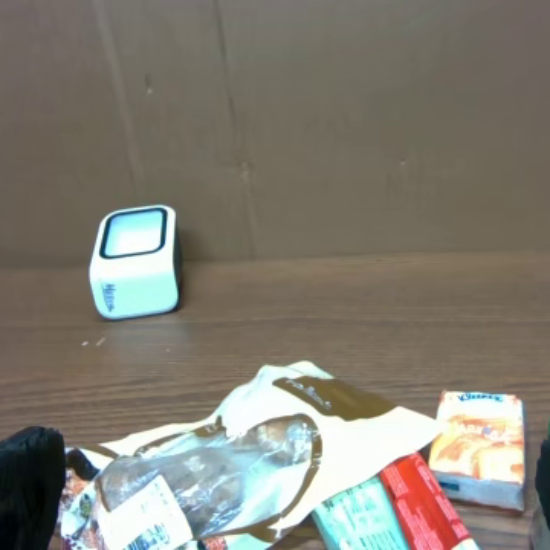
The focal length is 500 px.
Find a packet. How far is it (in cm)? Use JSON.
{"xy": [478, 445], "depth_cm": 29.5}
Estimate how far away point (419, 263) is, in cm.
59.0
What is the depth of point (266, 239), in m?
0.643
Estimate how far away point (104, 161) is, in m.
0.633
